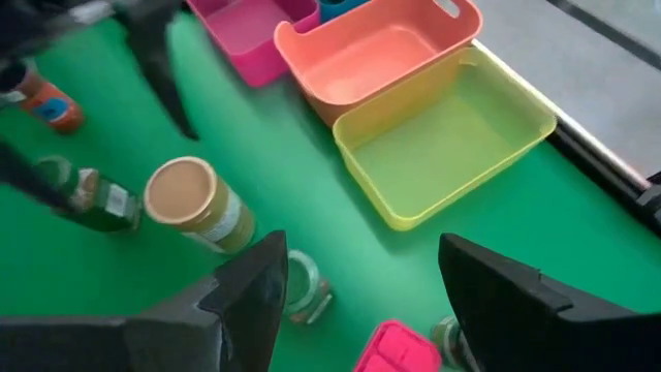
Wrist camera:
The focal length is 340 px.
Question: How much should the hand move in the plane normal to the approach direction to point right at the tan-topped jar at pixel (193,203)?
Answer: Left 12.0 cm, down 4.7 cm.

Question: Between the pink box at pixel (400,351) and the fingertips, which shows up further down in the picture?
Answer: The pink box at pixel (400,351).

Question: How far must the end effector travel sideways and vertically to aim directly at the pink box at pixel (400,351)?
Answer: Right 3.5 cm, down 13.1 cm.

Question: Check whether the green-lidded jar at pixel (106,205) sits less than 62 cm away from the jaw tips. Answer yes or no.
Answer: Yes.

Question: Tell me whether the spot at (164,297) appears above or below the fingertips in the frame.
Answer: Below.

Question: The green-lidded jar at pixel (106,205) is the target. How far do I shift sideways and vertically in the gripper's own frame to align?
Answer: Left 23.5 cm, down 7.6 cm.

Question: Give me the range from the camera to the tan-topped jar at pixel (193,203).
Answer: About 26.0 cm.

